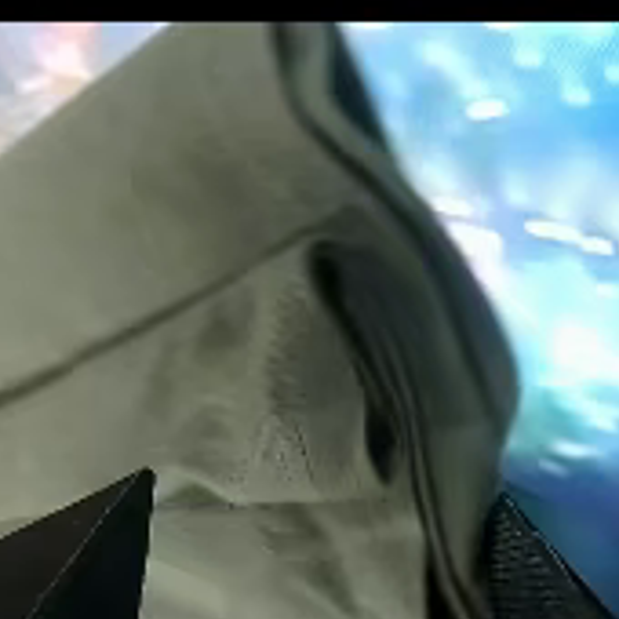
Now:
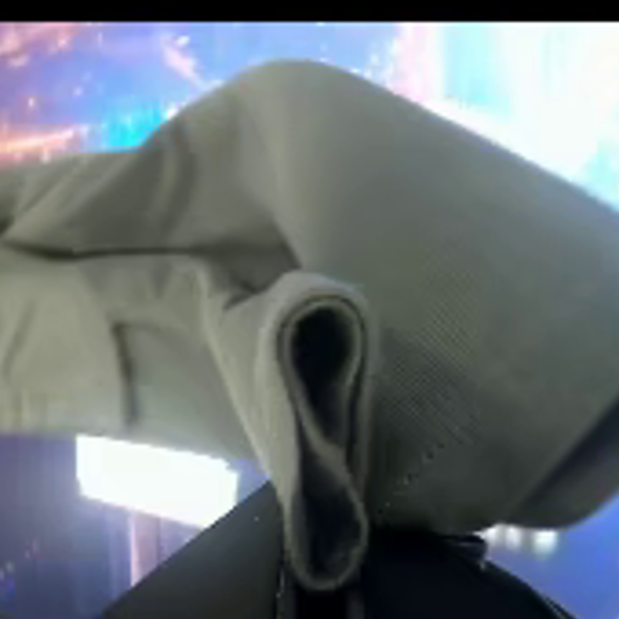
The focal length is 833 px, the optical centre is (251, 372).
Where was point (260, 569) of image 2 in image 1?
on the gripper
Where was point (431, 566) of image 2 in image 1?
on the gripper
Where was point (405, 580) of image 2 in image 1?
on the gripper
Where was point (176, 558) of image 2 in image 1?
on the gripper
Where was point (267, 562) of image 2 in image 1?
on the gripper
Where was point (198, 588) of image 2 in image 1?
on the gripper
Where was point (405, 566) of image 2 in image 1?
on the gripper
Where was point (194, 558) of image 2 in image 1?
on the gripper
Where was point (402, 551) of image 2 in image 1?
on the gripper
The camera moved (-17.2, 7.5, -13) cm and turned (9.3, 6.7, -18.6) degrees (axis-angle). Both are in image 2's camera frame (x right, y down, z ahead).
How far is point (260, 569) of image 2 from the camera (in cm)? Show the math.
In image 1: it moves with the camera, so can't triangulate
Depth ~ 11.8 cm
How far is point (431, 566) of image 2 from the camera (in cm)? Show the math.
In image 1: it moves with the camera, so can't triangulate
Depth ~ 11.9 cm
